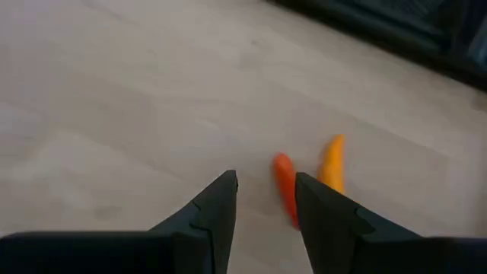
Relative to the gripper, is the small orange-red toy carrot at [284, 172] on the right?
(A) No
(B) Yes
-> (B) Yes
gripper right or left of the curved yellow-orange toy pepper?
(A) right
(B) left
-> (B) left
Along the gripper's pointing axis, does a displacement of 2.2 cm leave the fingertips short of the plane level with the curved yellow-orange toy pepper?
(A) No
(B) Yes
-> (B) Yes
